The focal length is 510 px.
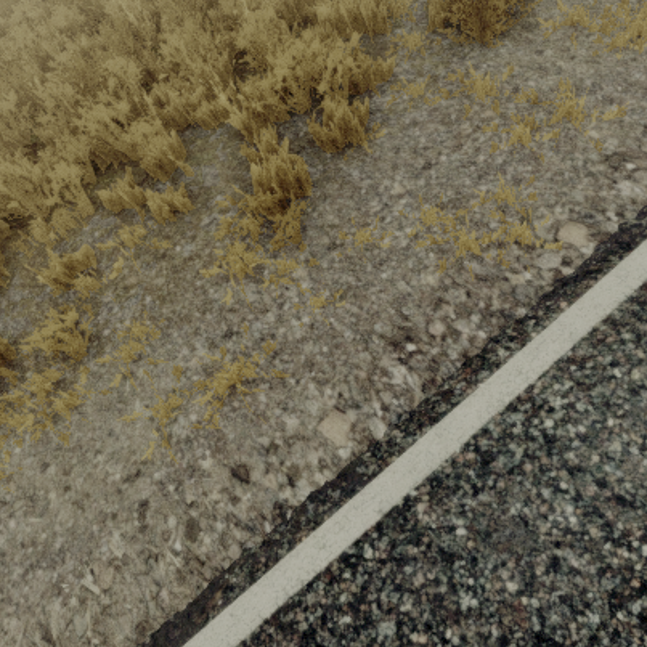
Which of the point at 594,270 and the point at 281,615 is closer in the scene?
the point at 281,615

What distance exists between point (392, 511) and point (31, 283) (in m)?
3.51

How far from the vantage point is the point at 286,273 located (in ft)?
12.4

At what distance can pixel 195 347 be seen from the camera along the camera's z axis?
366 centimetres

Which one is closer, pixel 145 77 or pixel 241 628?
pixel 241 628

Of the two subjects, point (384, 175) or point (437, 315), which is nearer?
point (437, 315)

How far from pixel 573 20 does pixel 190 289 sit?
12.5 ft

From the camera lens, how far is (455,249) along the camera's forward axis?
142 inches

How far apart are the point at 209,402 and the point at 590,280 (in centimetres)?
248

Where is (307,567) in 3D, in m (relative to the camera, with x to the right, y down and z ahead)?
(-0.10, 1.23, 2.78)

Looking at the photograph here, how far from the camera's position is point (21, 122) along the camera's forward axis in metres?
5.33

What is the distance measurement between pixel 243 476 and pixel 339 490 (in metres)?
0.61

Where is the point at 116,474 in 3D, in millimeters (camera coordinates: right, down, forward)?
(-1364, 970, 3357)

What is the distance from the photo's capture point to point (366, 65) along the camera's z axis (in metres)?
4.29

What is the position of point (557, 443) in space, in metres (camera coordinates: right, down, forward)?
(1.17, 0.59, 2.81)

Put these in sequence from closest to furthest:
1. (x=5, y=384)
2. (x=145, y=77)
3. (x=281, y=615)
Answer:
1. (x=281, y=615)
2. (x=5, y=384)
3. (x=145, y=77)

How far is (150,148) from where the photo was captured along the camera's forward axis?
4.39 metres

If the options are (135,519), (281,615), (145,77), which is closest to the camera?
(281,615)

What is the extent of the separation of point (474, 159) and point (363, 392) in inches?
79.0

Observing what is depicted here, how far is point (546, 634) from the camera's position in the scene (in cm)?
247

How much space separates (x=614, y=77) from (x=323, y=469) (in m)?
3.65

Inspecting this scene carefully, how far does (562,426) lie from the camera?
284 cm

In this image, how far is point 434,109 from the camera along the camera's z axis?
4.23 meters
